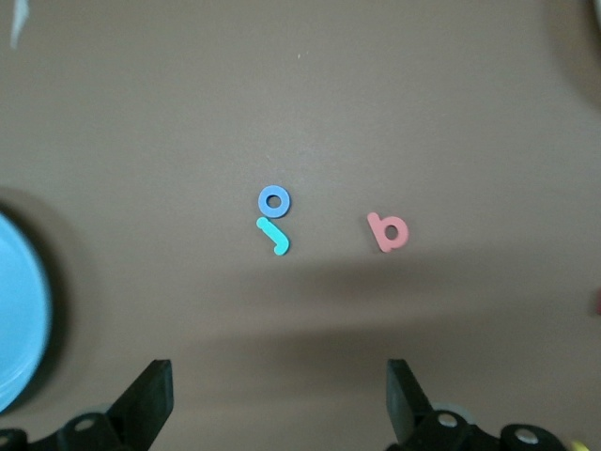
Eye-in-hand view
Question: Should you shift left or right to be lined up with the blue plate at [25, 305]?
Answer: Left.

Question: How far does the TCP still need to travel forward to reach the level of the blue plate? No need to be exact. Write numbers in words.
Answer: One hundred thirty-two millimetres.

